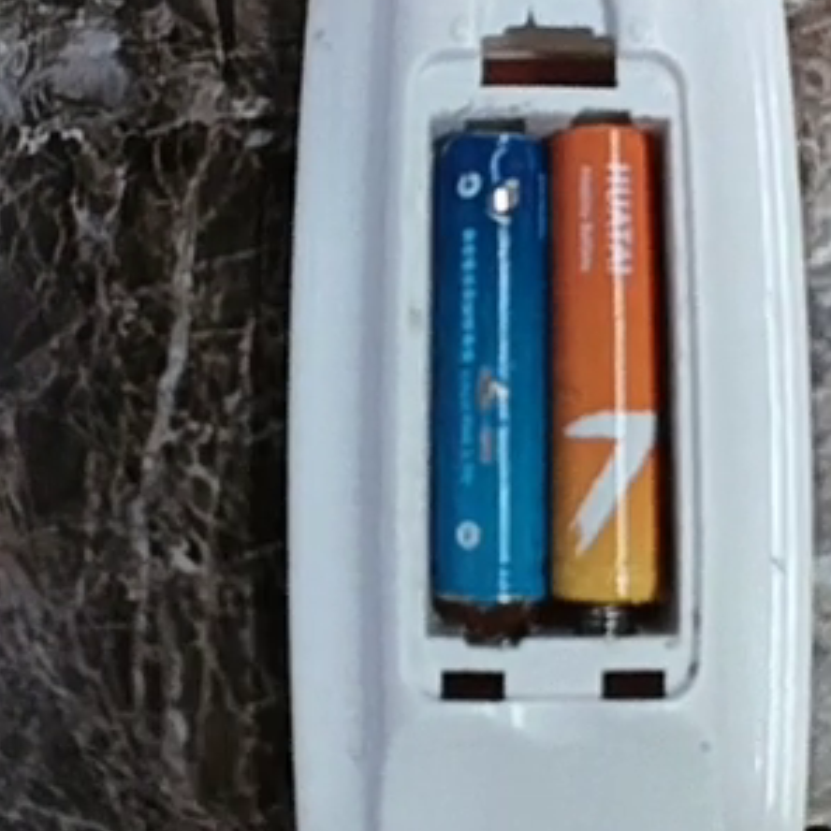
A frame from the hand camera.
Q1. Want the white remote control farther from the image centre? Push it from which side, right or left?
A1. Left.

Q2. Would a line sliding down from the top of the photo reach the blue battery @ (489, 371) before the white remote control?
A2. Yes.

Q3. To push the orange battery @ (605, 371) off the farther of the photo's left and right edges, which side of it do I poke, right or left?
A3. Right.

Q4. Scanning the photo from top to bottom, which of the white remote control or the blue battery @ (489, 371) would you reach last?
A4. The white remote control.

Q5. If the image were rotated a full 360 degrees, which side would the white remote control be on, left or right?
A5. Right.

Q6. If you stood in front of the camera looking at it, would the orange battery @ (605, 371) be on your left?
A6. Yes.

